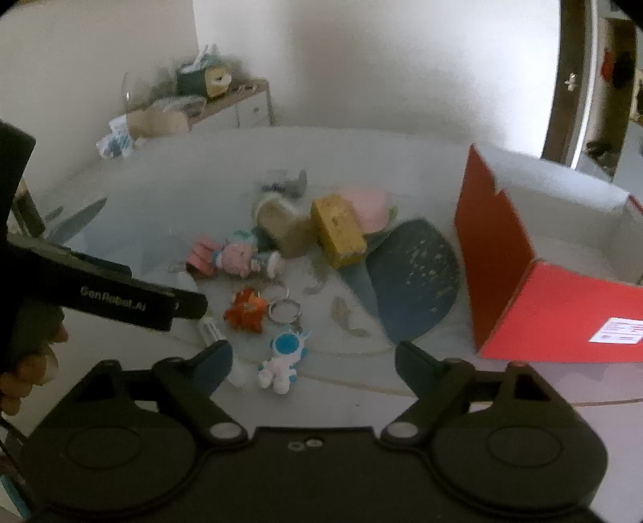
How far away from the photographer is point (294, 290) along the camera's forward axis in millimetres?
270

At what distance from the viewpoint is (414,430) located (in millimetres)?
56

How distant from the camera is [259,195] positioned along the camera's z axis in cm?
38.2

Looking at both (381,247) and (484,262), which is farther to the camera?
(381,247)

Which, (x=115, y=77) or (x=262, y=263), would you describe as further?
(x=115, y=77)

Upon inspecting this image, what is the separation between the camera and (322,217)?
280 mm

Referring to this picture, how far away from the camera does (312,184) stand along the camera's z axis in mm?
408

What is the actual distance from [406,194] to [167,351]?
1.120ft

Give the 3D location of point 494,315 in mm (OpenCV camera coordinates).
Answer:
(125, 30, 183)

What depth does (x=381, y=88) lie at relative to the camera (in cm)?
100.4

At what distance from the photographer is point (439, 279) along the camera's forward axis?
27.1 cm

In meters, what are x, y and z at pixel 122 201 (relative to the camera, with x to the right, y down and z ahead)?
(-0.329, -0.120, 0.418)

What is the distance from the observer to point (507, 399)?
0.06 metres

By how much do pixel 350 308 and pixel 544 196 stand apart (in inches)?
10.62

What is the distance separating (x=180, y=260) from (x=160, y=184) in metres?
0.23

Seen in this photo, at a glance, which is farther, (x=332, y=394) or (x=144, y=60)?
(x=144, y=60)

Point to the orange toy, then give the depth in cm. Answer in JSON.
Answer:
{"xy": [245, 309], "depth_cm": 24.3}

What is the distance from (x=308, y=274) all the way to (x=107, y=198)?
1.364 feet

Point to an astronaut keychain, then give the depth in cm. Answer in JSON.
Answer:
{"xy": [281, 357], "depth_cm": 21.0}
